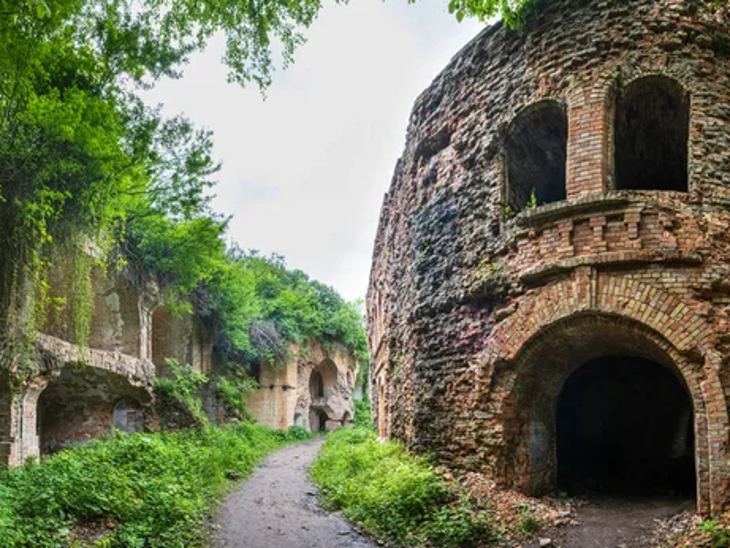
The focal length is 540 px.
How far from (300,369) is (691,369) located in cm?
1970

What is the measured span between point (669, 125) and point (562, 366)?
4186 millimetres

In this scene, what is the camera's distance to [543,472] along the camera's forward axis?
8203mm

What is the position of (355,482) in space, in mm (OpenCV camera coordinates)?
(-174, 3612, 9487)

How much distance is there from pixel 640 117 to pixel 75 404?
13.7 meters

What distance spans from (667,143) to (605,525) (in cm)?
603

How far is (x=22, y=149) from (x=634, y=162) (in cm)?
1032

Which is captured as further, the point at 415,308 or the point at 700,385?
the point at 415,308

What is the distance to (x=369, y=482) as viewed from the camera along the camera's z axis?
9.04m

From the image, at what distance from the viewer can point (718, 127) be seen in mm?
7170

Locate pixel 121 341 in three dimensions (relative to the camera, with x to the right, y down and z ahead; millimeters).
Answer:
(-6475, 1778, 14116)

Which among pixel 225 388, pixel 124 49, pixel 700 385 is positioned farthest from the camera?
pixel 225 388

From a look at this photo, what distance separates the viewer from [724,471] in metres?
6.21

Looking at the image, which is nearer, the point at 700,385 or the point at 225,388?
the point at 700,385

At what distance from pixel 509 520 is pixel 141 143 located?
882cm

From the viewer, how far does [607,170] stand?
7.56 metres

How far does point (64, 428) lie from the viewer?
13029 mm

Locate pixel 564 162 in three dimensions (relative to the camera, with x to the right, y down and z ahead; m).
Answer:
(3.56, -2.01, 9.64)

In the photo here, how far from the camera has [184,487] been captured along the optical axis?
8665 millimetres

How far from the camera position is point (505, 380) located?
7.83m

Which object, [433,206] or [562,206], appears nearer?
[562,206]

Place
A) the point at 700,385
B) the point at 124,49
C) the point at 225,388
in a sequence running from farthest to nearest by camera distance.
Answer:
the point at 225,388 → the point at 124,49 → the point at 700,385

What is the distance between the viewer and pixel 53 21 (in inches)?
246
